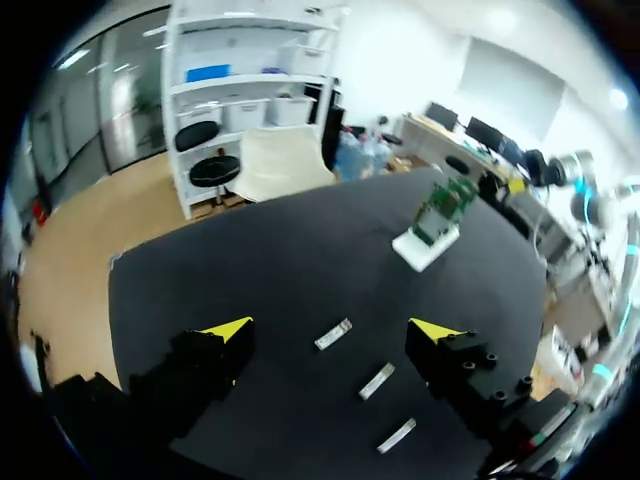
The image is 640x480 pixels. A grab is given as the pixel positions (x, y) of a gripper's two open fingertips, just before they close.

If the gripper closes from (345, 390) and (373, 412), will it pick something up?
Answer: No

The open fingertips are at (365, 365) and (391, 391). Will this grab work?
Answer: Yes

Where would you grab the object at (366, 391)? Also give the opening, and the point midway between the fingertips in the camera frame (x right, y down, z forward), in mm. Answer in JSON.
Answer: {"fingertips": [[367, 371], [386, 389]], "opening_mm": 36, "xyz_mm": [60, 174, 223]}

